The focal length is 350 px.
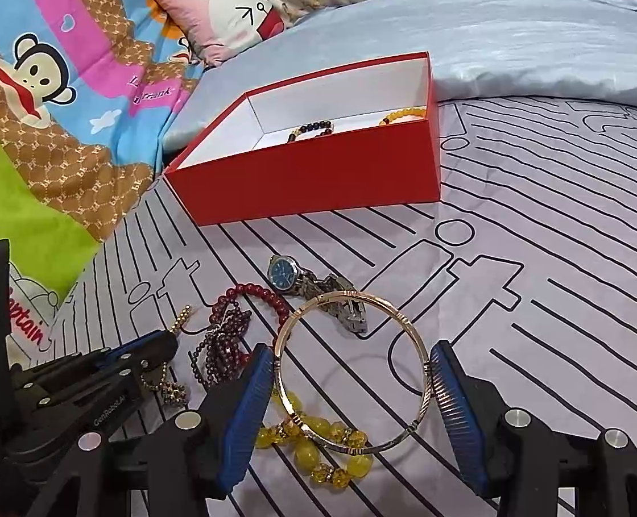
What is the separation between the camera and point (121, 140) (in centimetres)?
52.4

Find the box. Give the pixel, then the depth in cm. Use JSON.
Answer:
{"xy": [306, 178], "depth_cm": 26.0}

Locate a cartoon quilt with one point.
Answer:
(10,121)

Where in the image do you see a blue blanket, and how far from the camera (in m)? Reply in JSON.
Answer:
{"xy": [550, 53], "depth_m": 0.325}

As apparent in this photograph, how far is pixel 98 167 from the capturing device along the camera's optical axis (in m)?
0.475

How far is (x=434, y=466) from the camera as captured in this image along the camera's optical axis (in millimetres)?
130

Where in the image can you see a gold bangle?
(352, 296)

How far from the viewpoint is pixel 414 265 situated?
0.694 ft

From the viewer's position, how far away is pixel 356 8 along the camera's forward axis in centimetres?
85.5

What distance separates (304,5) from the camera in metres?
0.983

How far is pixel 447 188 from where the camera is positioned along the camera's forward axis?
0.251 metres

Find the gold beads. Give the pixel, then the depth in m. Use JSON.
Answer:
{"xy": [183, 317], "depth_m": 0.249}

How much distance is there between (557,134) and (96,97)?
745 mm

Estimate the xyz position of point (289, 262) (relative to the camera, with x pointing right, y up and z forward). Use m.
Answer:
(-0.019, -0.003, 0.229)

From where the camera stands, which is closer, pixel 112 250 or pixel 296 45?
pixel 112 250

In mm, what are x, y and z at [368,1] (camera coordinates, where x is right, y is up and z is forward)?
(132, 797, 875)

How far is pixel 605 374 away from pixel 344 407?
13.3cm

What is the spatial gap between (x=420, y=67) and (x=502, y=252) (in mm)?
247

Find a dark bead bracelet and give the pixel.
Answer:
[311,128]

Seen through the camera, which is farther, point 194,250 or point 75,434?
point 194,250

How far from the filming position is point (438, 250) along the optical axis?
21.3 cm

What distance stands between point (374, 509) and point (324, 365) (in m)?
0.083

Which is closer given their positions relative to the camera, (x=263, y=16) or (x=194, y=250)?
(x=194, y=250)
